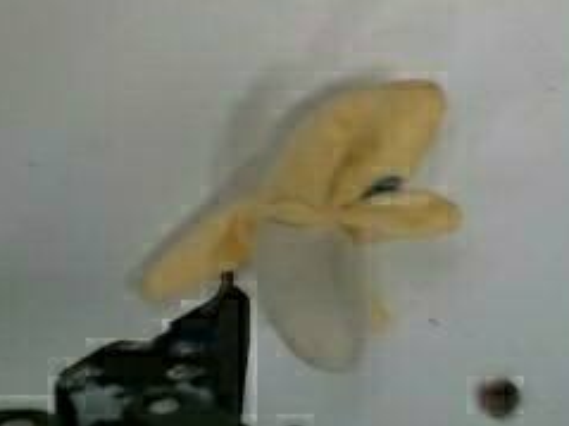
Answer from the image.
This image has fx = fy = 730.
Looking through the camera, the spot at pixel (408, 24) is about 10.7 in away.
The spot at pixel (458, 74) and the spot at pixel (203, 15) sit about 3.9 in from each other.
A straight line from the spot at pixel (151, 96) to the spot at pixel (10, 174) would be 2.5 in long.
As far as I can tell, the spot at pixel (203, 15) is 11.2 in from the camera.
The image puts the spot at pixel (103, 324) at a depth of 11.0 in.
